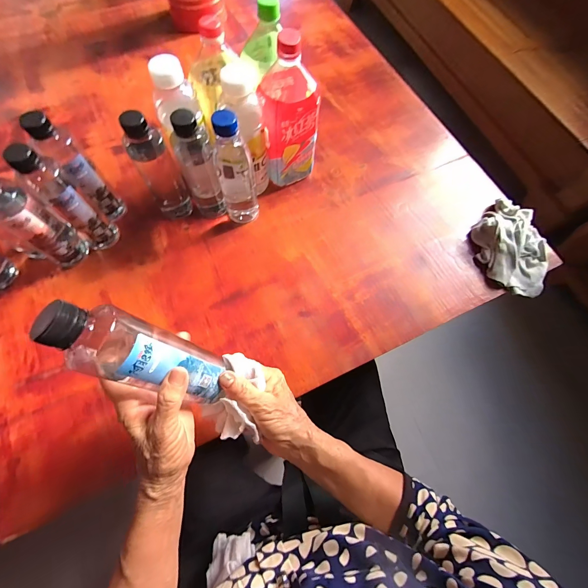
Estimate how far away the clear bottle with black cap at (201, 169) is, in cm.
44.8
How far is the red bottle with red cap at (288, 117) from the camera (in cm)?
46.9
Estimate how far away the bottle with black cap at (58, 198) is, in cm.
42.2
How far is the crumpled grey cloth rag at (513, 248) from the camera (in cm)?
49.7
